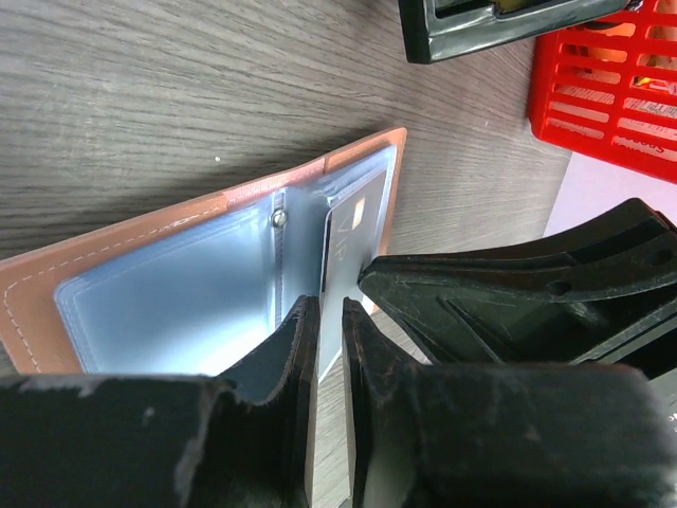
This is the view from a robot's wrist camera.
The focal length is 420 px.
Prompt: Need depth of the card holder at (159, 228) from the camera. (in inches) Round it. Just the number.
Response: 4

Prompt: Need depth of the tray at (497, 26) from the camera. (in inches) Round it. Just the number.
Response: 5

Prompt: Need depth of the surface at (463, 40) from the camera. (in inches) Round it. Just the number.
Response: 5

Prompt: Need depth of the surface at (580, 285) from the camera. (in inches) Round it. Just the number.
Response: 6

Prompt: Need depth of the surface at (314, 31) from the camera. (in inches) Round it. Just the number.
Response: 5

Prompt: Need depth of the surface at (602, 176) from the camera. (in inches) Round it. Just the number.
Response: 23

